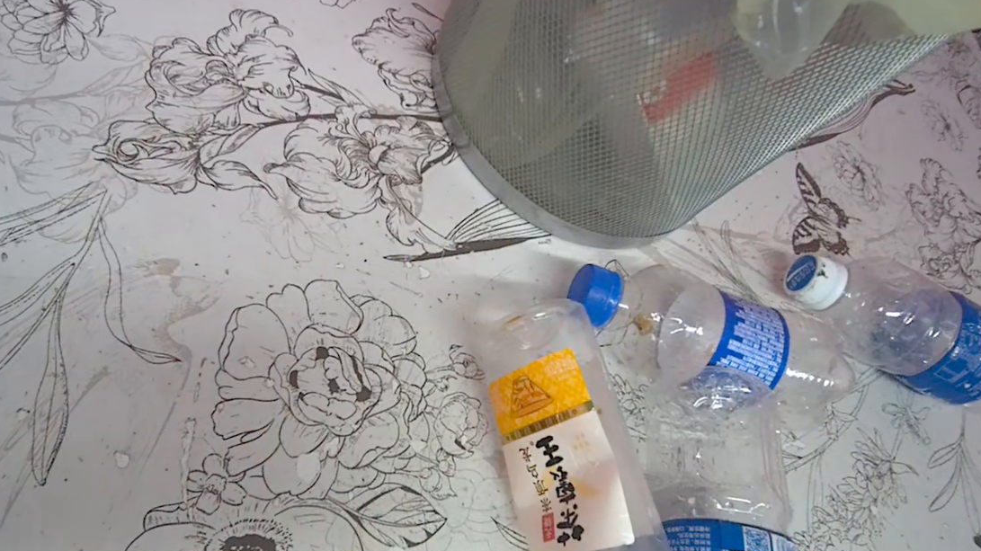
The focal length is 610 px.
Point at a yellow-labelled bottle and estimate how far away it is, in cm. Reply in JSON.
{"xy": [579, 490], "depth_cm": 27.8}
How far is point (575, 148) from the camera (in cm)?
33.1
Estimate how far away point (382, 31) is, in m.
0.413
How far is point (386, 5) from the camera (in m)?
0.423
